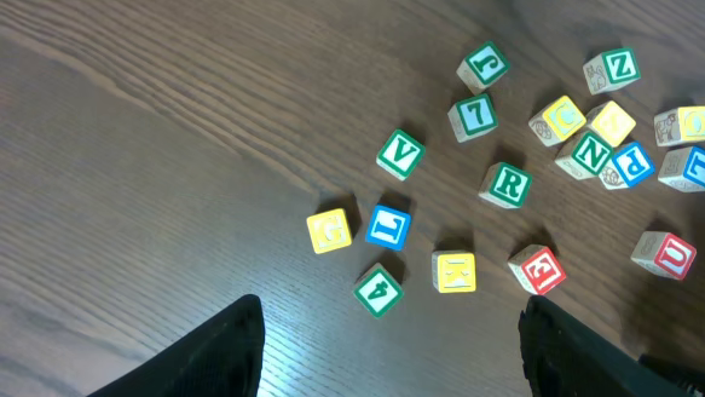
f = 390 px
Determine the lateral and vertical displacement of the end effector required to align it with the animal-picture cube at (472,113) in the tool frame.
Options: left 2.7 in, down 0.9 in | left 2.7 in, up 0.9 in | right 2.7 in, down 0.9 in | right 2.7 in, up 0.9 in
right 2.7 in, down 0.9 in

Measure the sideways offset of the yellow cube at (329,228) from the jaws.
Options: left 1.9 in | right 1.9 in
left 1.9 in

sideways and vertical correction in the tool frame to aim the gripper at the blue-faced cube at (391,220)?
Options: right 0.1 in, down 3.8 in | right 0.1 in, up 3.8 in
right 0.1 in, down 3.8 in

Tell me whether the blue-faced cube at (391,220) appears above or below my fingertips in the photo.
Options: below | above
above

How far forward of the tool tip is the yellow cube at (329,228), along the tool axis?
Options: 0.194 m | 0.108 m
0.194 m

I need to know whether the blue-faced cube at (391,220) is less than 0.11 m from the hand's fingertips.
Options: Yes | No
No

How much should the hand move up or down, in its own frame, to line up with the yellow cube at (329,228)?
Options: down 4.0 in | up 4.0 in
down 4.0 in

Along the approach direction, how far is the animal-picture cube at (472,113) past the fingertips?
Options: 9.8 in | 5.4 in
9.8 in

